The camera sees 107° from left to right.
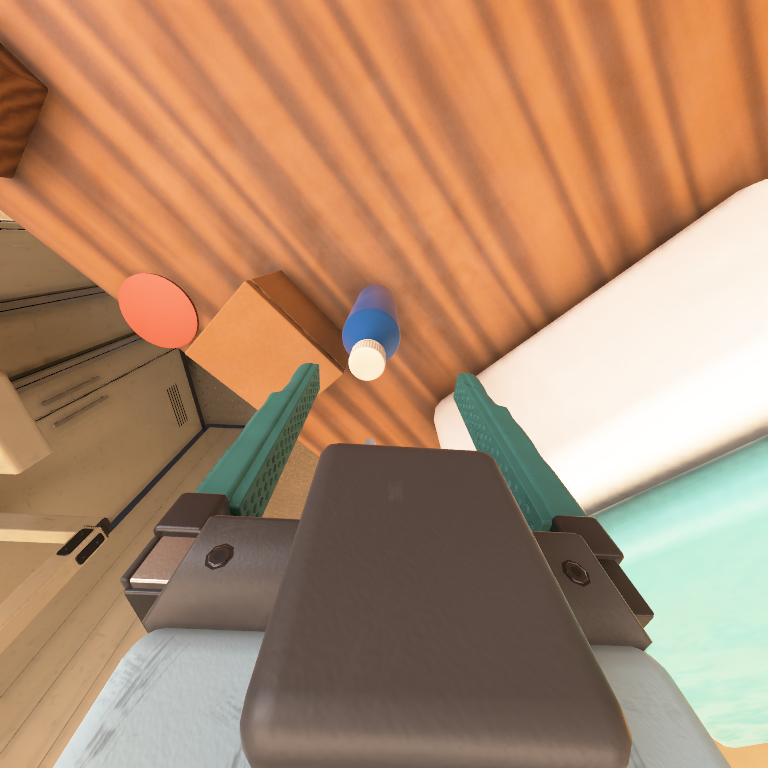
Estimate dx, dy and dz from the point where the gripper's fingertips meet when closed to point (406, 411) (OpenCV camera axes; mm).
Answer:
(34, 46, 282)

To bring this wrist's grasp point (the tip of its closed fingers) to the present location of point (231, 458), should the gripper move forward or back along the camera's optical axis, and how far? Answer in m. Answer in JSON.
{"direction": "back", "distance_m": 0.080}

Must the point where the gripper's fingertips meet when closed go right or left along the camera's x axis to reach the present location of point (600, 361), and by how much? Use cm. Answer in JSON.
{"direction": "right", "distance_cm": 20.2}

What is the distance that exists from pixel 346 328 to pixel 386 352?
1.59 inches

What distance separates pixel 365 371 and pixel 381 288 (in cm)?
17.3

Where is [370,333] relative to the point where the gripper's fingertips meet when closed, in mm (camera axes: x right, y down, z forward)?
(-13, -37, 50)

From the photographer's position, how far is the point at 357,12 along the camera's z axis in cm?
25.4

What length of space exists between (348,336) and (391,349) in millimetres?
37

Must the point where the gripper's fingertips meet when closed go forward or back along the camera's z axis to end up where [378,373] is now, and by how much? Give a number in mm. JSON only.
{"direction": "forward", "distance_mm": 30}

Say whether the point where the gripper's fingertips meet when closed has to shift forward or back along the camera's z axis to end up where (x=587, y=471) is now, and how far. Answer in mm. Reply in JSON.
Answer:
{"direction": "forward", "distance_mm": 51}

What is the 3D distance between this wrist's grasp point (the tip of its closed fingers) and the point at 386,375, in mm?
253

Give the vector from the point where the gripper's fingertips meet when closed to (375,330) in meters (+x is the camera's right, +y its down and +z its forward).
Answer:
(-0.009, -0.040, 0.053)

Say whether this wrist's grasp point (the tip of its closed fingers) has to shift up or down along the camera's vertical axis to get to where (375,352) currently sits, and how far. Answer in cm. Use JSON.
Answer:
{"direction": "up", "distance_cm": 2.0}

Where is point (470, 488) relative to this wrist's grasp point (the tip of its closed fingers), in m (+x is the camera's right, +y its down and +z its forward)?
(0.011, 0.018, -0.126)

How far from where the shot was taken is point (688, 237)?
0.298 m

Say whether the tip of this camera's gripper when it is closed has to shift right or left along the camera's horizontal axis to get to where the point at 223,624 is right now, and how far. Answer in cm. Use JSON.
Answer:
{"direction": "left", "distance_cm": 2.7}

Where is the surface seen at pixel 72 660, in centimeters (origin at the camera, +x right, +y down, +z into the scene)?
(-59.8, 53.1, 54.0)

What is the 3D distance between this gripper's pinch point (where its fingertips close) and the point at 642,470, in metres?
0.208

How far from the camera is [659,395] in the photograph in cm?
21.0

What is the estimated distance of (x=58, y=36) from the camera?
26.3 centimetres
